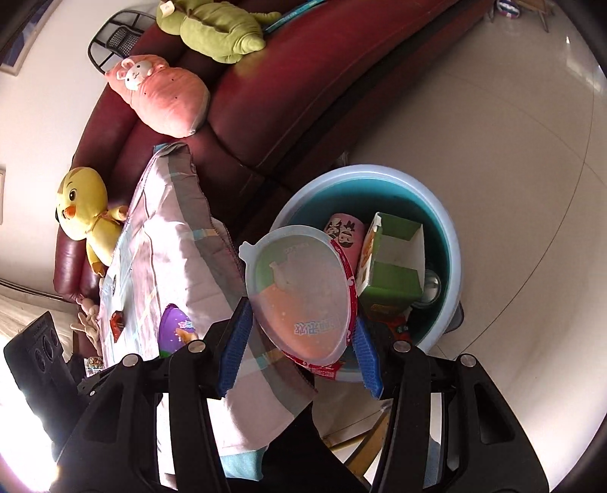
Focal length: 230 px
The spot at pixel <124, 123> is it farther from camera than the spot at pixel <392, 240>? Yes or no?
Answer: Yes
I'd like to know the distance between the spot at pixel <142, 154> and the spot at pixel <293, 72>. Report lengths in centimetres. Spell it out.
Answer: Seventy-four centimetres
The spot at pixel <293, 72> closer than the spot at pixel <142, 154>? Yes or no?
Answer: Yes
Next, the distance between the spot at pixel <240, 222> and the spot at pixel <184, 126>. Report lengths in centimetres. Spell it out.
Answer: Thirty-eight centimetres
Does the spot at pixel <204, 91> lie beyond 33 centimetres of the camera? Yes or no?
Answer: Yes
